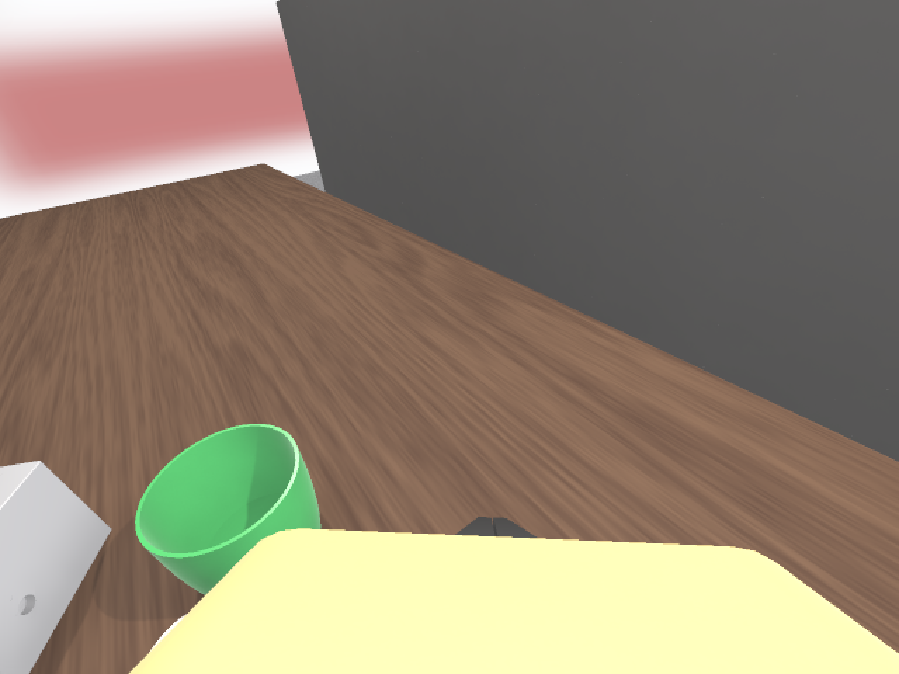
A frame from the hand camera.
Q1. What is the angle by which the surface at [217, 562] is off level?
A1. 89°

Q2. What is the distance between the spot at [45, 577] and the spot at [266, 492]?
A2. 0.109 m

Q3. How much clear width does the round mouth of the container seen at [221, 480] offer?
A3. 0.074 m

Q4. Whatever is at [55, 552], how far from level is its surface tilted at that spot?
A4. 90°

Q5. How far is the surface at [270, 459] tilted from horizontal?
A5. 86°

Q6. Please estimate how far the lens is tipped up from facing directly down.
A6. 55°

